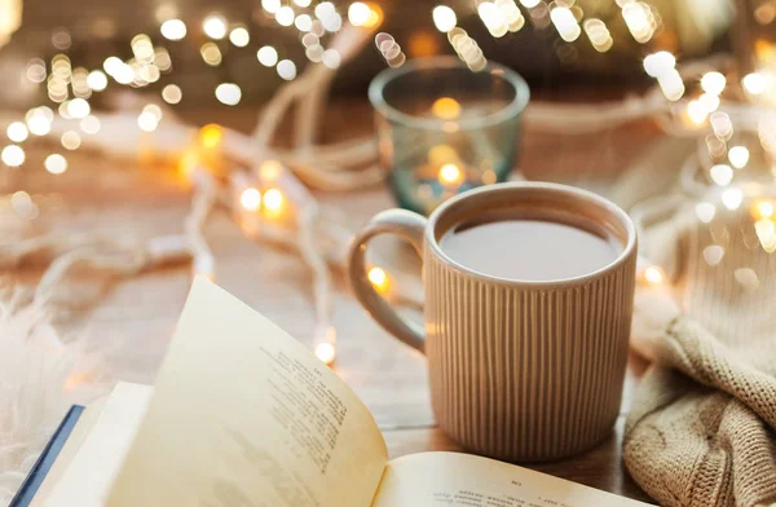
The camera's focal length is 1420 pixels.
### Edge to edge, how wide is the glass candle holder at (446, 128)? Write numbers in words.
Nine centimetres

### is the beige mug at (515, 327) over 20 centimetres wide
Nope

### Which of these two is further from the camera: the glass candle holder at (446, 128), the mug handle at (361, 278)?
The glass candle holder

